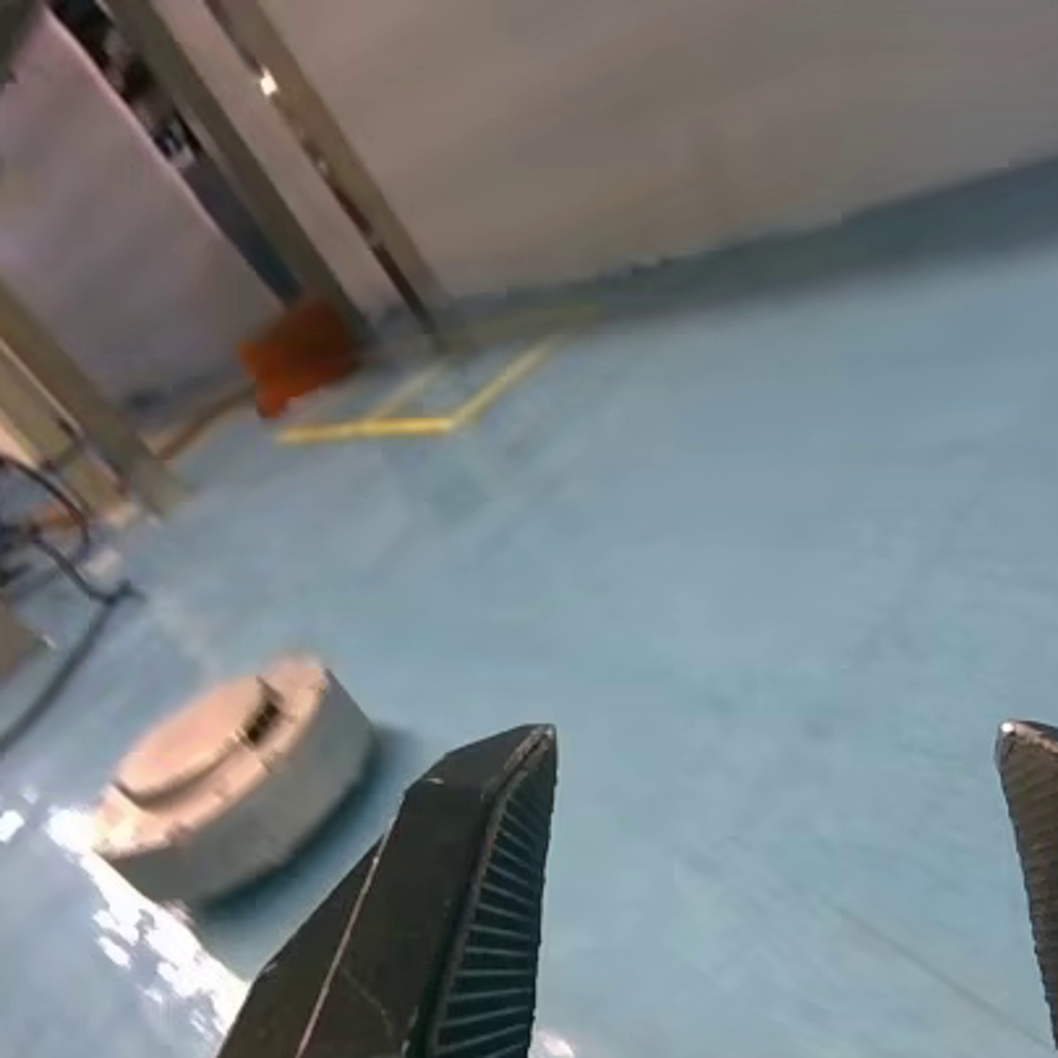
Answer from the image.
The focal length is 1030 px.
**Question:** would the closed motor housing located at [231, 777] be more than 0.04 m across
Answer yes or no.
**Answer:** yes

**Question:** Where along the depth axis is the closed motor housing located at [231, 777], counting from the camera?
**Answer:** 0.318 m

